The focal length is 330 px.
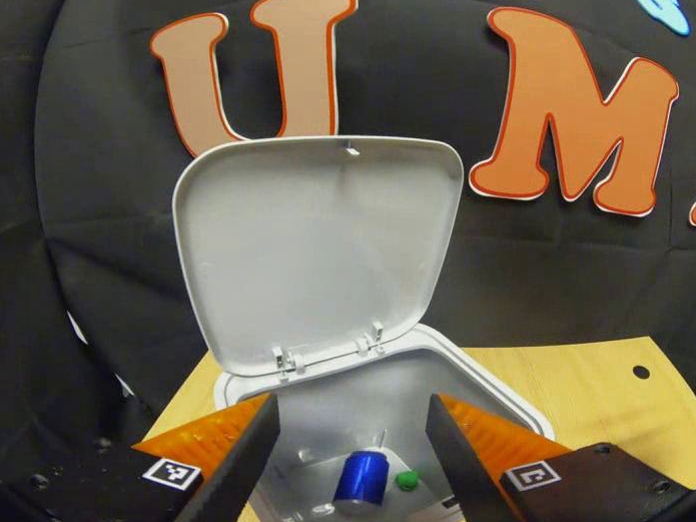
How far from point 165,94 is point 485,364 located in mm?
831

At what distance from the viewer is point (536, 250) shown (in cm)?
46.8

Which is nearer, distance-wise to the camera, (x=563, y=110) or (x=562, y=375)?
(x=563, y=110)

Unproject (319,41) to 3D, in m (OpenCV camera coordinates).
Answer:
(-0.036, -0.304, 0.306)

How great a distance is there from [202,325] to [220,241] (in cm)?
7.7

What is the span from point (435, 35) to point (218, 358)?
0.47 metres

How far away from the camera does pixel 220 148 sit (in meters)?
0.16

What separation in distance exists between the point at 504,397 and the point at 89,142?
28.94 inches

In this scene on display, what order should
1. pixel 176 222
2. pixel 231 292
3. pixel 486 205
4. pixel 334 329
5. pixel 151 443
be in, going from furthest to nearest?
pixel 486 205
pixel 334 329
pixel 231 292
pixel 176 222
pixel 151 443

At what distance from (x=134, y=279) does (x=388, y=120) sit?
0.60 metres

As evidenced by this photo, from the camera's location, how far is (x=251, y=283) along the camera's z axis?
22.5cm

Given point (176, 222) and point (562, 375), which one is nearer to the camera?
point (176, 222)

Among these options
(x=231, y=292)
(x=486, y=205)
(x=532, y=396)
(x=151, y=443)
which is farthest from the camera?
(x=532, y=396)

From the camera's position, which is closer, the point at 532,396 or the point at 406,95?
the point at 406,95

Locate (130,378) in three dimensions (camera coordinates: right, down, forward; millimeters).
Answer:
(-630, 391, 717)

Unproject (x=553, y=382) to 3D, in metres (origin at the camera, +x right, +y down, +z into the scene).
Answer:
(0.437, 0.300, 0.540)

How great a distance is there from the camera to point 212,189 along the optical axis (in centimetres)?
17.2

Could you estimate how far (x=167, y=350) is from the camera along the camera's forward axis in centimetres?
69.4

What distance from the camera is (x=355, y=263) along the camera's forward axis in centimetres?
26.0

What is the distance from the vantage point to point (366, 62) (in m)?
0.33

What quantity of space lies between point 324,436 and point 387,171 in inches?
14.79

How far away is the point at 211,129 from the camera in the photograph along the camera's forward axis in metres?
0.41

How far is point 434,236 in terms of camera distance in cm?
28.1
